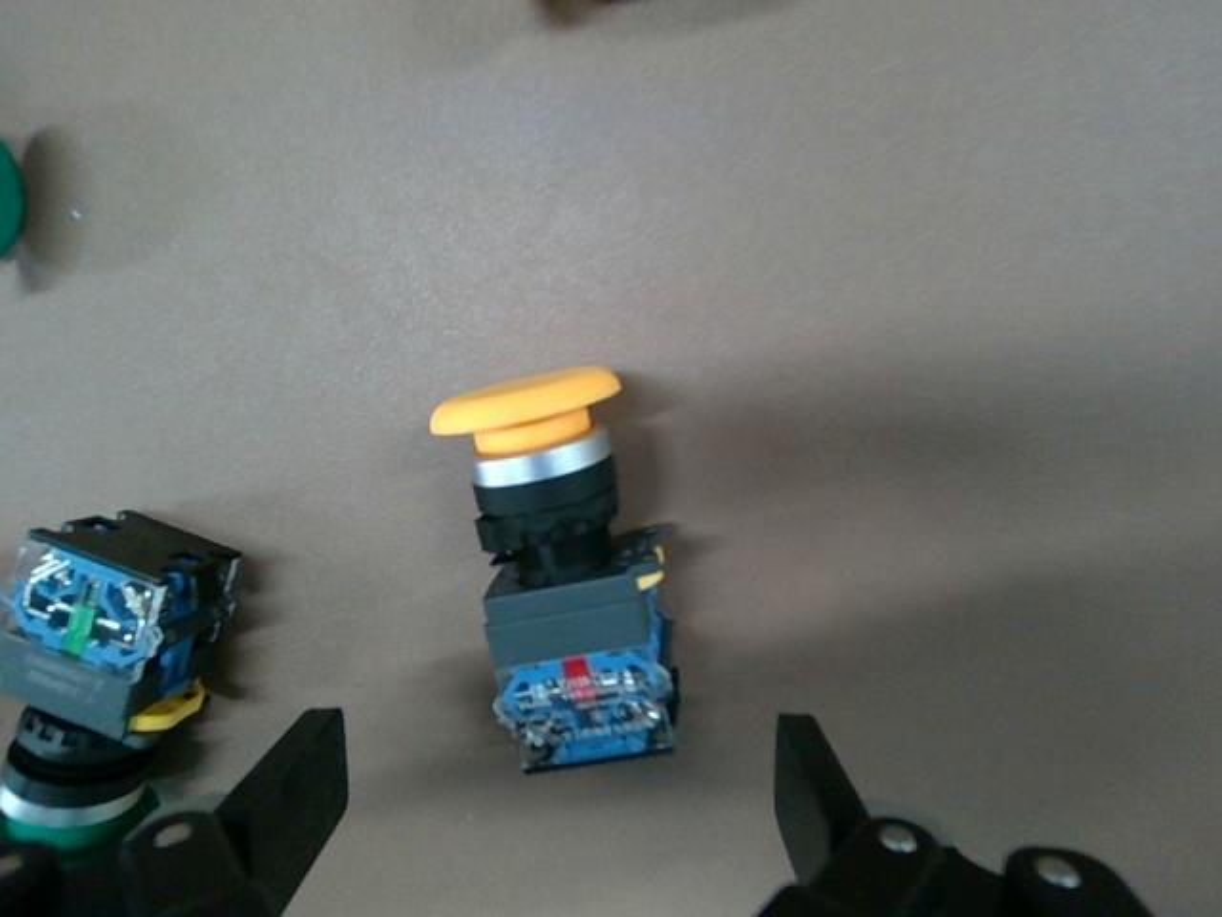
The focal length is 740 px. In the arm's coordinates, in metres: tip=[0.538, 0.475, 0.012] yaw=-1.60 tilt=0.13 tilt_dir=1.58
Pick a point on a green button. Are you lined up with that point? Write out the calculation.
Green button: at (96, 652)
Spot straight below the gripper: (567, 730)
Offset right in the image ≈ -0.097 m
Offset up in the image ≈ 0.022 m
Image right, in the arm's axes = (cos(yaw), sin(yaw)) = (cos(-1.60), sin(-1.60)) = (-0.029, -1.000)
Image up, in the arm's axes = (-sin(yaw), cos(yaw)) = (1.000, -0.029)
Move = offset right × image right + offset up × image up = -0.097 × (-0.029, -1.000) + 0.022 × (1.000, -0.029) = (0.025, 0.096) m
New position = tip + move = (0.538, 0.475) + (0.025, 0.096) = (0.563, 0.571) m
Distance to move = √(0.025² + 0.096²) = 0.099 m
Lined up (within 0.02 m)? 0.099 ≥ 0.02, so no
